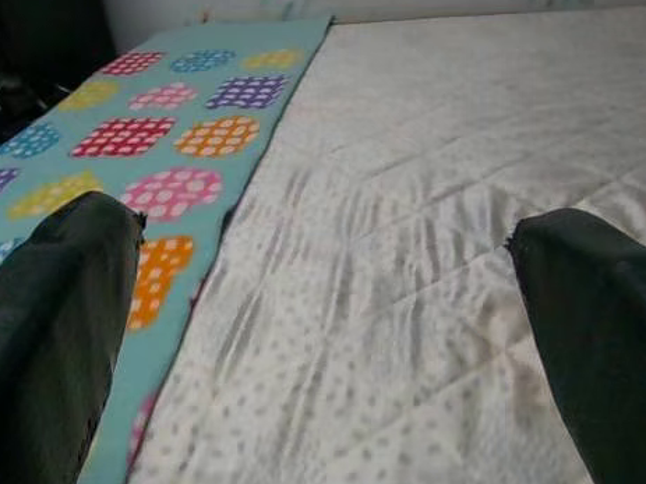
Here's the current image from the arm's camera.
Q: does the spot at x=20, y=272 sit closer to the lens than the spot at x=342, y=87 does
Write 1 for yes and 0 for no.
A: 1
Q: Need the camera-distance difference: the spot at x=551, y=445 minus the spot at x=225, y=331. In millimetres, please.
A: -107 millimetres
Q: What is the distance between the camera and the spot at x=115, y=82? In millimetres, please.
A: 1066 millimetres
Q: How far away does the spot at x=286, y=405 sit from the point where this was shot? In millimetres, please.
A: 428 millimetres
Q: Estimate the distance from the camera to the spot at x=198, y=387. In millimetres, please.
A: 449 millimetres
